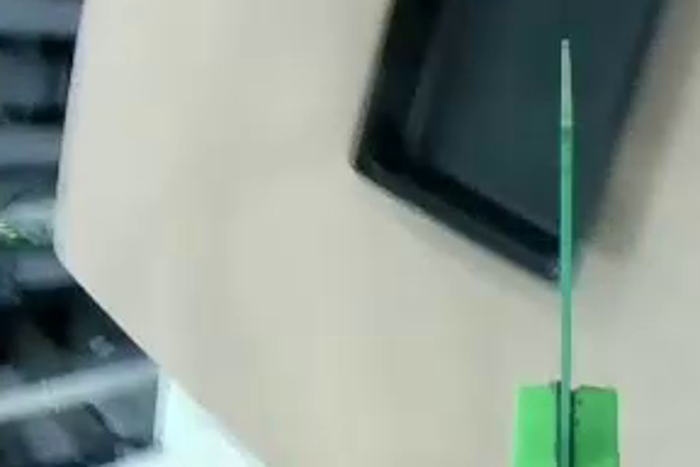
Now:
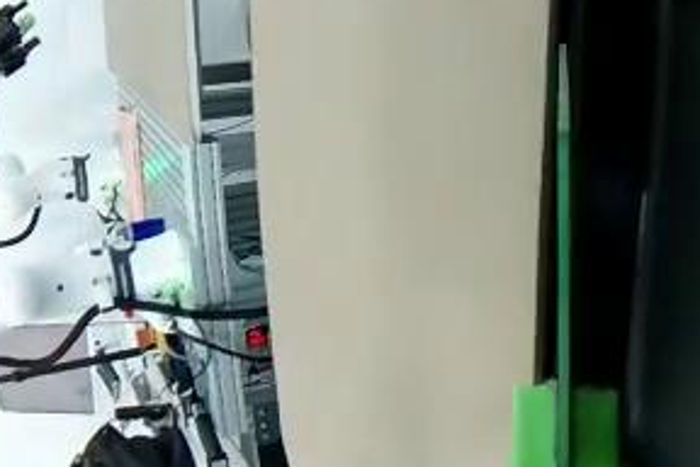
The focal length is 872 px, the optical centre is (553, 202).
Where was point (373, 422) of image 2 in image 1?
[173, 178]
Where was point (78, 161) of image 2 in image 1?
out of view
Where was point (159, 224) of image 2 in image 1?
out of view
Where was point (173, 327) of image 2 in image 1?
out of view
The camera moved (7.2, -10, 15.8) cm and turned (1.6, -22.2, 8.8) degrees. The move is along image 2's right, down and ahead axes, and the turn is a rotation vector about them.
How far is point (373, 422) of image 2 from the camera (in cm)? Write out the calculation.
In image 1: (173, 178)
Lens distortion: too large to triangulate
Estimated depth: about 47.1 cm
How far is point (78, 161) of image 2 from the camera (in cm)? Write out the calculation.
In image 1: out of view, so can't triangulate
Estimated depth: about 211.4 cm
